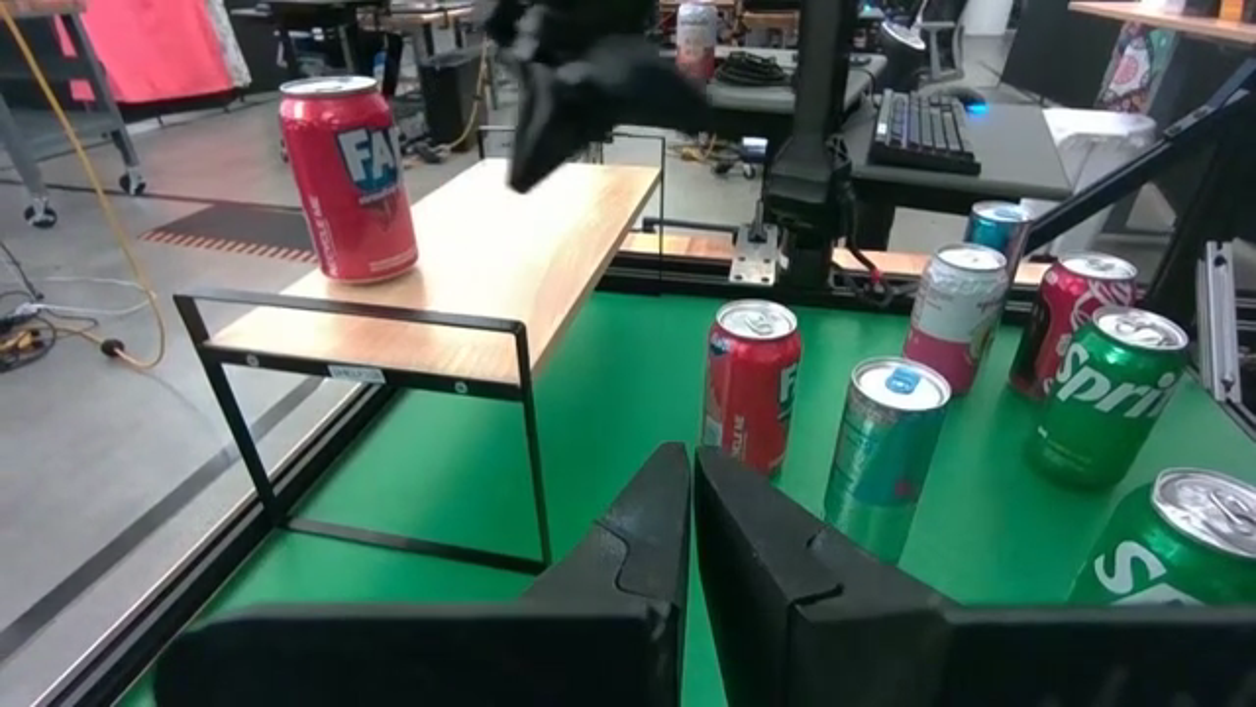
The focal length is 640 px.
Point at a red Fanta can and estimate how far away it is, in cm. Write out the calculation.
Position in the image: (348, 177)
Edge pixels: (299, 191), (400, 165)
Apparent span = √((400 - 299)² + (191 - 165)²) = 104 px
True span ≈ 6.1 cm
Depth = focal length · true span / apparent span = 640 · 6.1 / 104 = 37.5 cm
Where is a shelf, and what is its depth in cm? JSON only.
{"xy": [491, 248], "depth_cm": 47.5}
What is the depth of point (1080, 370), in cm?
43.5
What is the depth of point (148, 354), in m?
2.250
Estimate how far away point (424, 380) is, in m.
0.337
